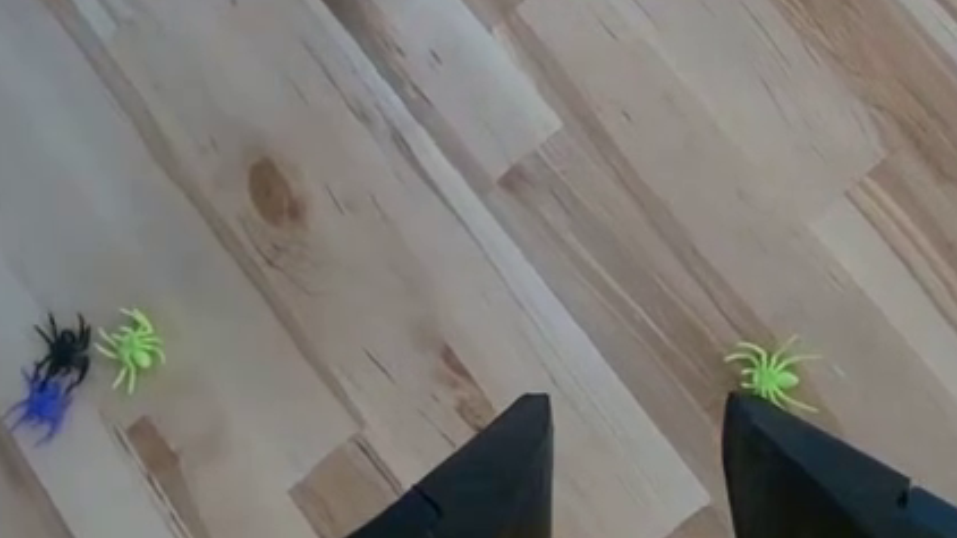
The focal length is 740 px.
Measured from the fingertips, the purple spider @ [44, 409] is 313 mm away.
Compared with the jaws, the small black spider @ [69, 343] is off to the left.
From the end effector fingertips to the small yellow-green plastic spider @ [134, 341] it is 277 mm.
